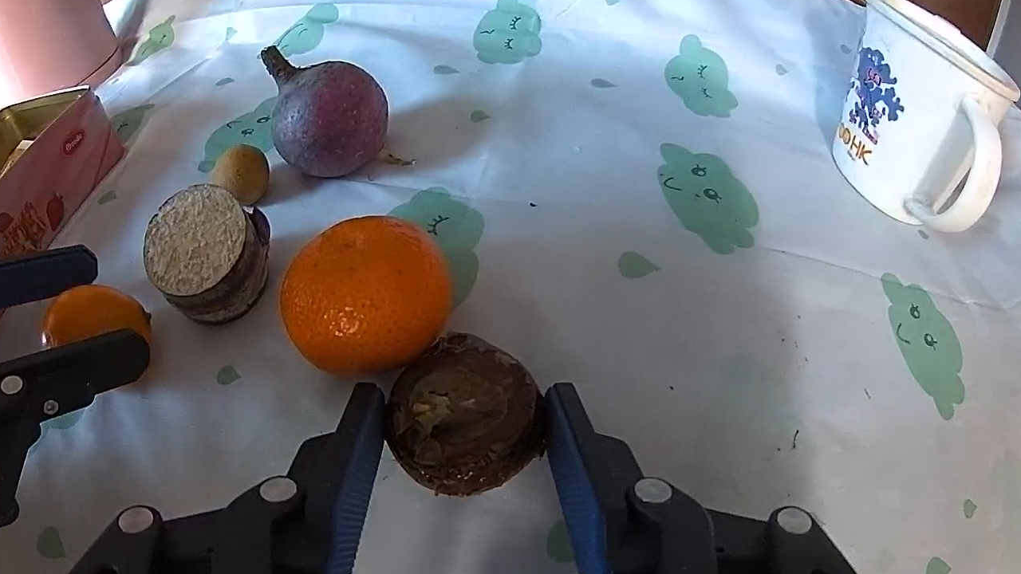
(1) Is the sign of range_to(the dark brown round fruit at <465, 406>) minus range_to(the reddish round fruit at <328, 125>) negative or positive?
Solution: negative
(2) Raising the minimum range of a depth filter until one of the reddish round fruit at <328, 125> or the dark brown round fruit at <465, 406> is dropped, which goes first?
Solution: the dark brown round fruit
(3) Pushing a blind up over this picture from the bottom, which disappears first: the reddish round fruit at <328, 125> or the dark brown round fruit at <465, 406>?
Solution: the dark brown round fruit
